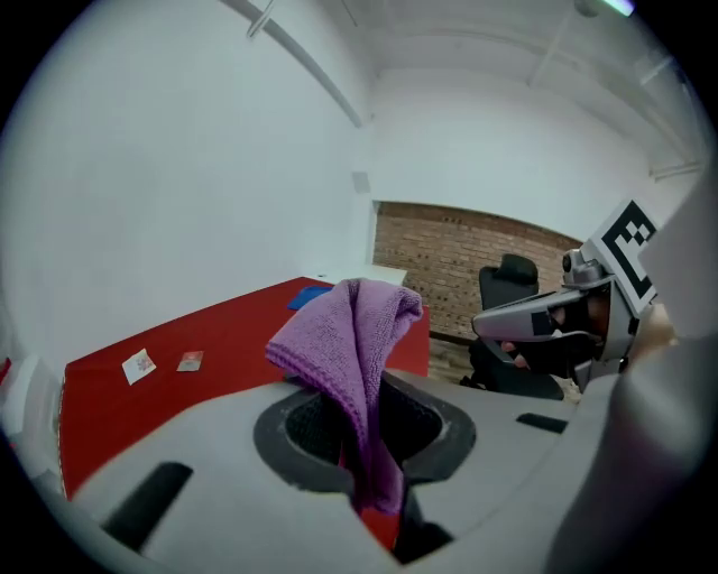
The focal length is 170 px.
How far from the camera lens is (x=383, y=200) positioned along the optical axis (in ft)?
5.275

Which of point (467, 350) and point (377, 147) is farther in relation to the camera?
point (467, 350)

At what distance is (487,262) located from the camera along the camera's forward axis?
4.991ft

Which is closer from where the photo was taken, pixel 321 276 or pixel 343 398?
pixel 343 398

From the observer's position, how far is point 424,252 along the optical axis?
5.718 ft

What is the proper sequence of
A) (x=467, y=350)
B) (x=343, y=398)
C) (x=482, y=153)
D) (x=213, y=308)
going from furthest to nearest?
(x=467, y=350) > (x=482, y=153) > (x=213, y=308) > (x=343, y=398)

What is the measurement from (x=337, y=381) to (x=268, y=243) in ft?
2.951

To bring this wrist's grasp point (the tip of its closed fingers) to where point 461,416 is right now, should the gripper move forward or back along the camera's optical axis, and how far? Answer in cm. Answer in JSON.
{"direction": "back", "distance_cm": 6.0}

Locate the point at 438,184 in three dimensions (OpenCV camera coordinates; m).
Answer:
(0.749, -0.960, 1.386)

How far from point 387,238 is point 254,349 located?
172.2 centimetres

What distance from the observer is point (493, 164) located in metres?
1.143

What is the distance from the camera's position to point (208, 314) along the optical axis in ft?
1.688

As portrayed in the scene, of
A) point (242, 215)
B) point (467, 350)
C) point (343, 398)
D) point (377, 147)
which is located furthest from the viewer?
point (467, 350)

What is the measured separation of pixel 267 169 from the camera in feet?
2.199

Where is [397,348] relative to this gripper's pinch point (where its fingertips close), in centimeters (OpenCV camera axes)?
(11.0, 14.0, 38.6)

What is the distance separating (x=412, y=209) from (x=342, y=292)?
1856mm

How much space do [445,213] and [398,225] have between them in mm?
515

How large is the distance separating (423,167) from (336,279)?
137.3 centimetres

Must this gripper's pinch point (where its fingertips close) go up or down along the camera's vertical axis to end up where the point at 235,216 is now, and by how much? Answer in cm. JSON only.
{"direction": "up", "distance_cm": 34.4}

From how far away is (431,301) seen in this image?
1830 millimetres

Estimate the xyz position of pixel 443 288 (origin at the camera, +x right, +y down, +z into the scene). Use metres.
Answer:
(0.931, 0.038, 1.753)

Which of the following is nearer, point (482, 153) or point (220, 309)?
point (220, 309)

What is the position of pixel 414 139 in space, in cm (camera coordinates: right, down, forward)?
(55.2, -145.7, 133.7)

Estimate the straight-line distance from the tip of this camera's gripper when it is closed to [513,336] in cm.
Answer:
13.1

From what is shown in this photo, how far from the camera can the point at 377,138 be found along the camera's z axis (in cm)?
145.0

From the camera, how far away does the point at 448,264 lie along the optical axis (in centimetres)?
168.0

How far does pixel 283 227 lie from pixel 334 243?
589 millimetres
